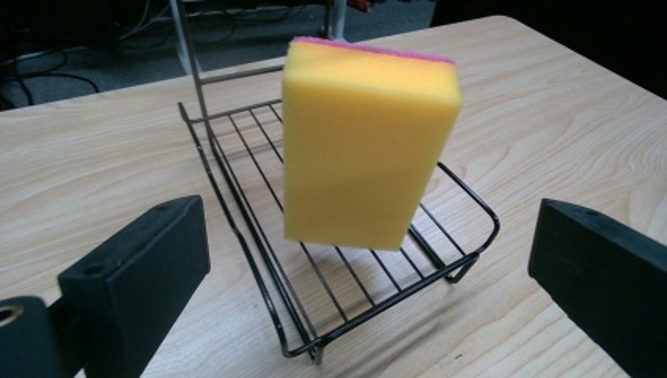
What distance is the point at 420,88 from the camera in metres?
0.127

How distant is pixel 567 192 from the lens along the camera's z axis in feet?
1.013

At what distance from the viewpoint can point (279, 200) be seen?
267mm

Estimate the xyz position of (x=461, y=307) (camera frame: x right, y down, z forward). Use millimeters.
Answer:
(85, 79, 226)

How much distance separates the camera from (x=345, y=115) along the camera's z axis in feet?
0.437

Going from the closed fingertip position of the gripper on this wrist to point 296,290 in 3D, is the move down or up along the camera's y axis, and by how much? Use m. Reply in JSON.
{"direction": "down", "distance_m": 0.058}

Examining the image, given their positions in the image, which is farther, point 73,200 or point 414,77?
point 73,200

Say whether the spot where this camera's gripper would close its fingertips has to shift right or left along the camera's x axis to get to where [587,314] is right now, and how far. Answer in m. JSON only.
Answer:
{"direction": "right", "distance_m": 0.046}

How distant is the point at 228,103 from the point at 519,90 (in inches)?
13.49

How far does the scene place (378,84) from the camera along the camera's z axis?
126mm

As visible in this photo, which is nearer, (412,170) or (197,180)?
(412,170)

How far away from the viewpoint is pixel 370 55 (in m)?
0.137

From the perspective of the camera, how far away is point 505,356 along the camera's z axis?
20.9 centimetres

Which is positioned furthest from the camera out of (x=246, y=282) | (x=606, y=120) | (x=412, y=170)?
(x=606, y=120)

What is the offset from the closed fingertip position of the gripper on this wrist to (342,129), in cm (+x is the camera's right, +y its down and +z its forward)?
(-0.6, -3.1, 2.5)

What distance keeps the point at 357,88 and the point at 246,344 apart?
15.7 centimetres

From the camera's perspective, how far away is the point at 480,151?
332 mm

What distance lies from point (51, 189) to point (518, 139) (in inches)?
16.31

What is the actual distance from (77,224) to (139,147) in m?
0.081

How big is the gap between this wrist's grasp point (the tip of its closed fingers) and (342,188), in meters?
0.051

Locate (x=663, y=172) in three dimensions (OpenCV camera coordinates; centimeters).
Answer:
(33.3, -1.7, 34.3)

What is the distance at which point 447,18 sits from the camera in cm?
115.2

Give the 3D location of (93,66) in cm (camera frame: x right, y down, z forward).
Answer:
(-100.0, -50.9, 140.9)

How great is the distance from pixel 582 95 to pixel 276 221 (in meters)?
0.419

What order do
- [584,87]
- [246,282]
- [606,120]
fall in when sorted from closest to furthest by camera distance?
1. [246,282]
2. [606,120]
3. [584,87]

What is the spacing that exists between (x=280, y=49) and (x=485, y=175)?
158.1 centimetres
